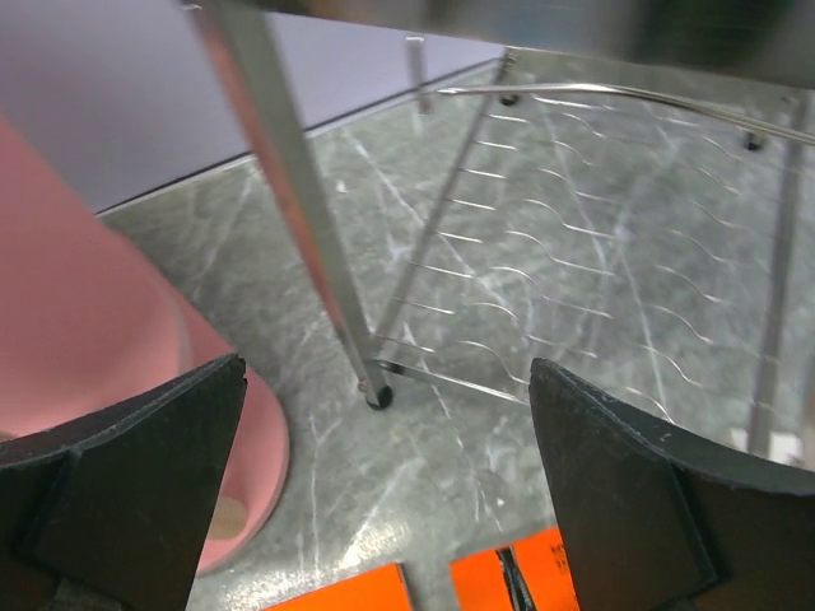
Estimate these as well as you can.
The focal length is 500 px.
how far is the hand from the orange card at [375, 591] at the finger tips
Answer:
26.7 cm
